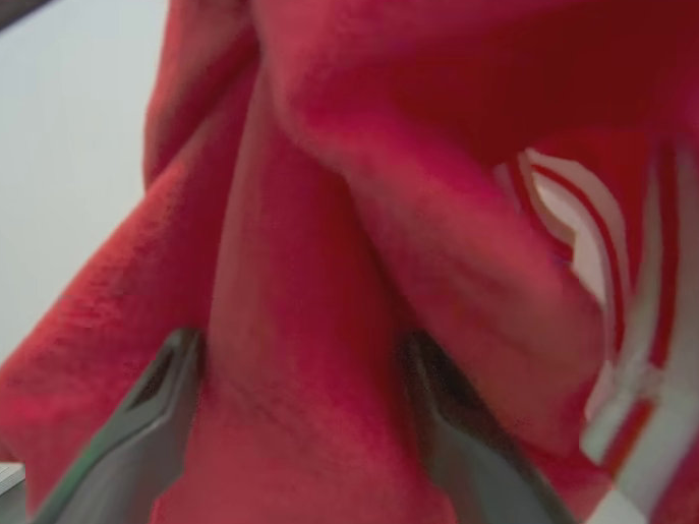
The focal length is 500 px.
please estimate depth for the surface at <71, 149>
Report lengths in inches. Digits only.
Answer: 21.1
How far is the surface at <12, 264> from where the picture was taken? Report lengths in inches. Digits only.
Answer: 20.0
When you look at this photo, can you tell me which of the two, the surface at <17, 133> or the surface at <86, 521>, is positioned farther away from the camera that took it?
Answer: surface at <17, 133>
